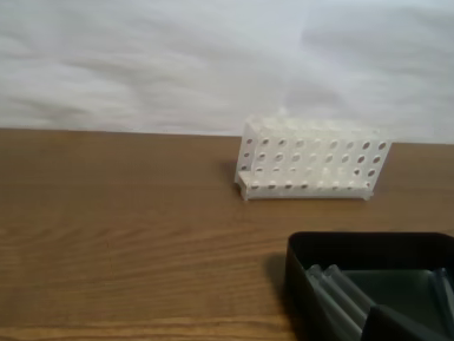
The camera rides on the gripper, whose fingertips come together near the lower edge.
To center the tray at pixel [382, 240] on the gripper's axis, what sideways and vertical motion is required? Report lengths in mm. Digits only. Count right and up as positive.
[195, -134]
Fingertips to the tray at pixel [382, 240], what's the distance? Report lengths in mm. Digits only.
337
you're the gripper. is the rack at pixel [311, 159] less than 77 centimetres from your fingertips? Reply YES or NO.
YES
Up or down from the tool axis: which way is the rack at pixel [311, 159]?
down
